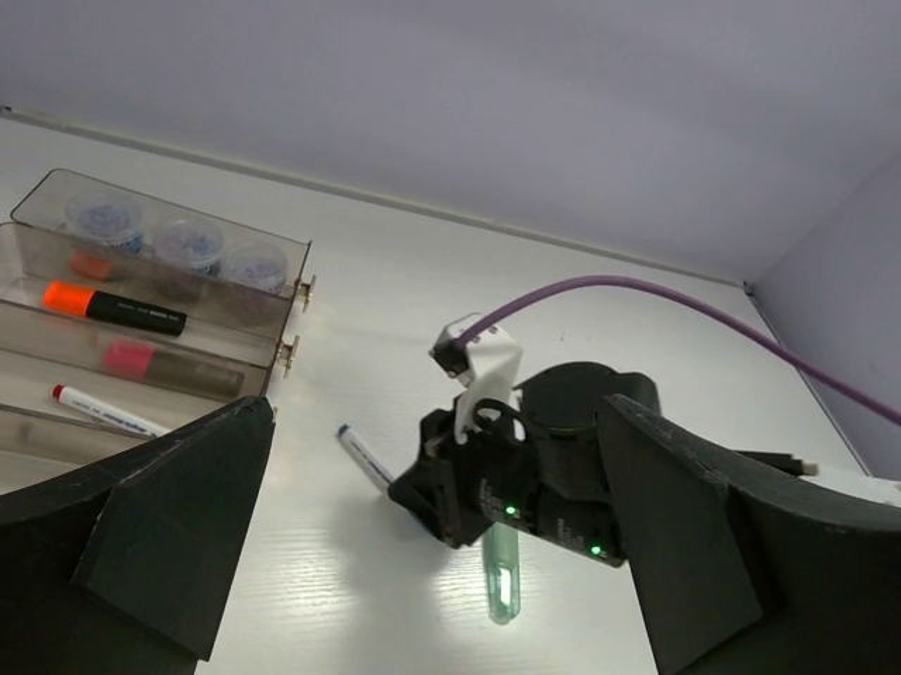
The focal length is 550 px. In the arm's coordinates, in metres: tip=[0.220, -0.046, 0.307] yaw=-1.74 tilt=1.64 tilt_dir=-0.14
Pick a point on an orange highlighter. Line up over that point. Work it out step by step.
Orange highlighter: pixel (71, 298)
Where the gripper would land: (273, 669)
Offset right in the image ≈ -0.219 m
Offset up in the image ≈ 0.244 m
Image right, in the arm's axes = (cos(yaw), sin(yaw)) = (cos(-1.74), sin(-1.74)) = (-0.168, -0.986)
Image up, in the arm's axes = (-sin(yaw), cos(yaw)) = (0.986, -0.168)
Move = offset right * image right + offset up * image up = -0.219 * (-0.168, -0.986) + 0.244 * (0.986, -0.168) = (0.277, 0.175) m
New position = tip + move = (0.220, -0.046) + (0.277, 0.175) = (0.497, 0.129) m
Length of the move = sqrt(0.277^2 + 0.175^2) = 0.328 m
Lined up before the move (within 0.02 m)? 0.328 >= 0.02, so no
